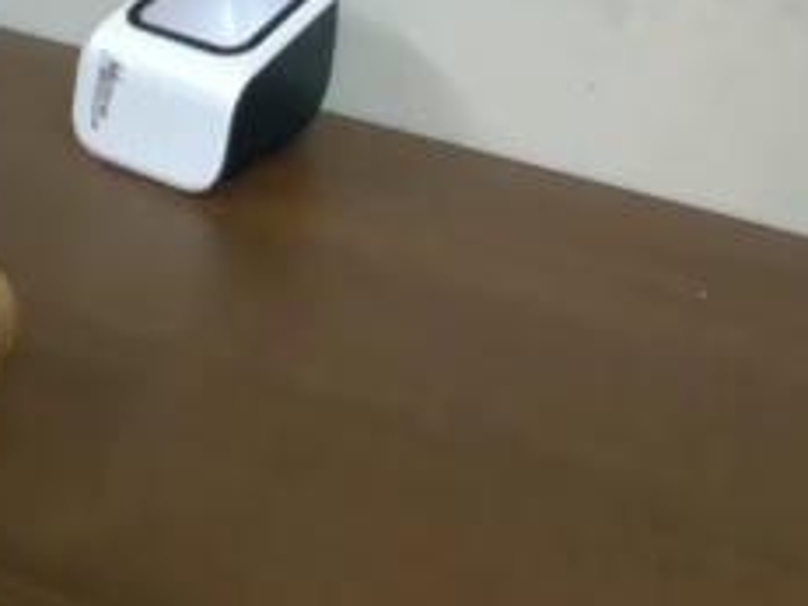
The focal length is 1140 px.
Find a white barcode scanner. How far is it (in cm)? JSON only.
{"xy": [201, 82], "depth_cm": 52.6}
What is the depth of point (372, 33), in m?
0.643
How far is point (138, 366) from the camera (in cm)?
42.1
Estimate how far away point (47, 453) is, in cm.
37.2
